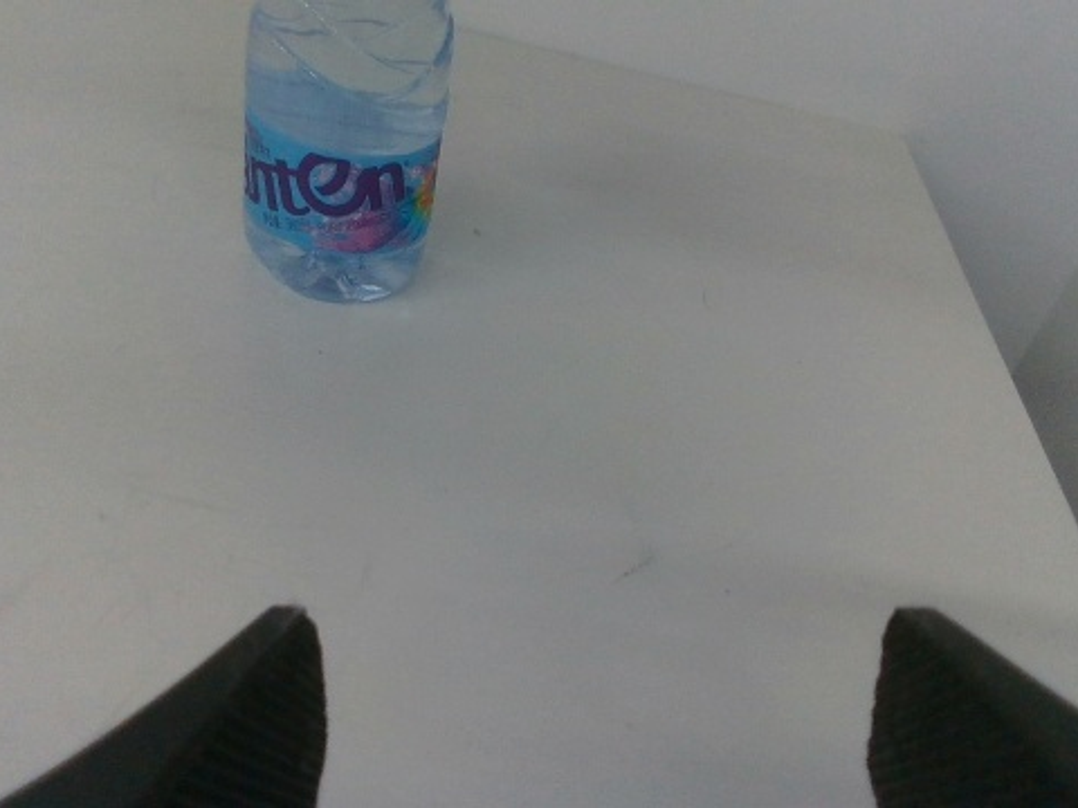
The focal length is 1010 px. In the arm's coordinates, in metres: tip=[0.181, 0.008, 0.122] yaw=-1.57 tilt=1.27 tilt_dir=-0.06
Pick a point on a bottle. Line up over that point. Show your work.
Bottle: pixel (351, 57)
Where the gripper would land: below the picture
Gap right in the picture ≈ -0.068 m
Gap up in the picture ≈ 0.244 m
Picture right, in the arm's axes = (cos(yaw), sin(yaw)) = (cos(-1.57), sin(-1.57)) = (0.001, -1.000)
Picture up, in the arm's axes = (-sin(yaw), cos(yaw)) = (1.000, 0.001)
Move = gap right × picture right + gap up × picture up = -0.068 × (0.001, -1.000) + 0.244 × (1.000, 0.001) = (0.244, 0.068) m
Goal = tip + move = (0.181, 0.008) + (0.244, 0.068) = (0.425, 0.076) m
Distance to move = √(0.244² + 0.068²) = 0.253 m
Lined up before the move (within 0.02 m)? 0.253 ≥ 0.02, so no
